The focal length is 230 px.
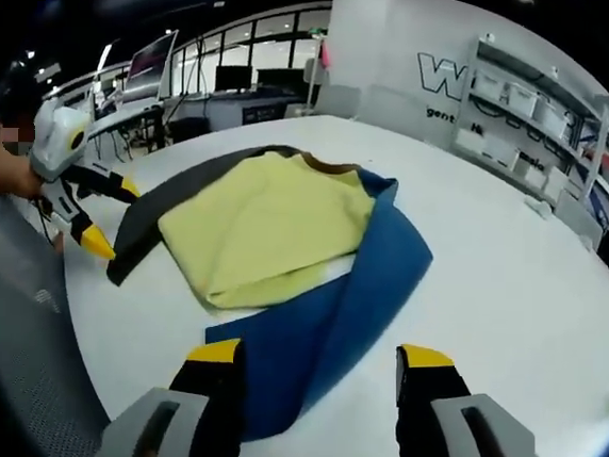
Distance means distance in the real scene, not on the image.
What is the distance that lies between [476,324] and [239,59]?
16.785 feet

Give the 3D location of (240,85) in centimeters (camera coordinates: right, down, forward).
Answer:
(-87.2, -191.2, 247.9)

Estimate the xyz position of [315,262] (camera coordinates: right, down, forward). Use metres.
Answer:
(0.010, 0.032, 0.208)

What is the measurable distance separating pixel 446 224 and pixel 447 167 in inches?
16.19

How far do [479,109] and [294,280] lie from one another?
2743mm

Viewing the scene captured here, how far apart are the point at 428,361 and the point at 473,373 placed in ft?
0.379

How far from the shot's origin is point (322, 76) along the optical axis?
2.188 meters

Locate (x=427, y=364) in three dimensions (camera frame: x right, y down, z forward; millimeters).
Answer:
(52, 57, 72)

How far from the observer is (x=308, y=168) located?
393 millimetres

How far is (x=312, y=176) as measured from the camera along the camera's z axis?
1.219ft

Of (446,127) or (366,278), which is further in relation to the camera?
(446,127)

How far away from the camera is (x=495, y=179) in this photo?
2.171 feet

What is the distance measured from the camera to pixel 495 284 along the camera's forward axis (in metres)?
0.201

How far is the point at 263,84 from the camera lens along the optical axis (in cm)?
322.7

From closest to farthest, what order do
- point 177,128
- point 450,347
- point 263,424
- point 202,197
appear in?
1. point 263,424
2. point 450,347
3. point 202,197
4. point 177,128

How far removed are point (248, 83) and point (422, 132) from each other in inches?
93.86

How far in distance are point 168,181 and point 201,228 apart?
0.432 ft

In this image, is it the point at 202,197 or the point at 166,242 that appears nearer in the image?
the point at 166,242

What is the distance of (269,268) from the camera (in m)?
0.194

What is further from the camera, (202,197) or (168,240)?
(202,197)

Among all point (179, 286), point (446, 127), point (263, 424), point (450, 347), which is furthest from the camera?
point (446, 127)

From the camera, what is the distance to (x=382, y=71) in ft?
6.449

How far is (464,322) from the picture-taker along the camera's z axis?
16.2cm
